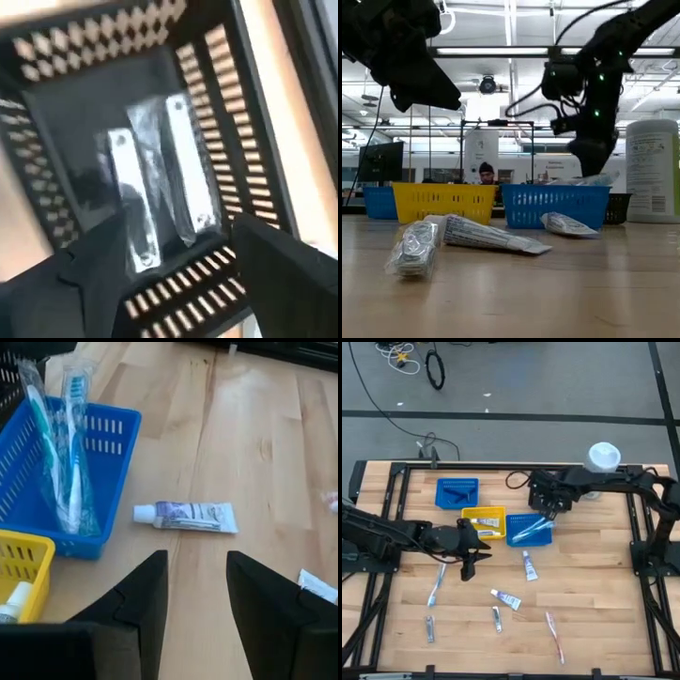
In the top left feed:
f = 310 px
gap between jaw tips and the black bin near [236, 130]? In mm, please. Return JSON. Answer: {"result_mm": 73}
